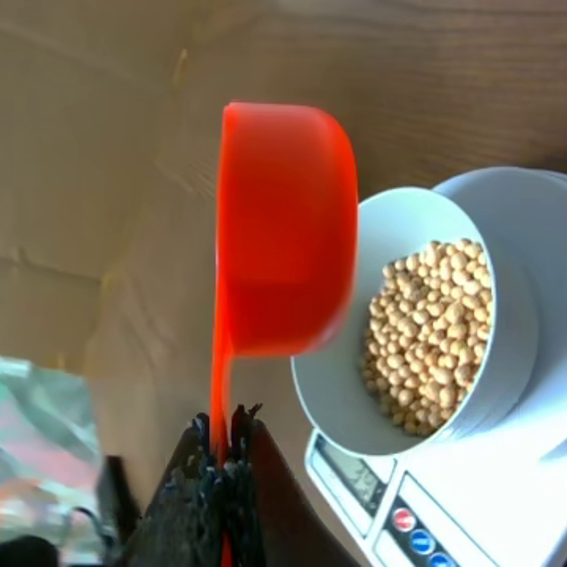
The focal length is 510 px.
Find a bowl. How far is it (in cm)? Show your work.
Position in the image: (410, 218)
Edge pixels: (372, 455), (474, 224)
Size in pixels = √((474 - 372)² + (455 - 224)²) = 253 px
True size ≈ 11.1 cm
Depth = focal length × true size / size in pixels = 510 × 11.1 / 253 = 22.4 cm
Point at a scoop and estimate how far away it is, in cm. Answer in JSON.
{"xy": [287, 199], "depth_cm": 9.8}
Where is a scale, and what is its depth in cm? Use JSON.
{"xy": [479, 503], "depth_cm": 22.7}
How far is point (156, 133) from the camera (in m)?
0.953
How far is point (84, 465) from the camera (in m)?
1.174
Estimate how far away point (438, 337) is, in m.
0.233
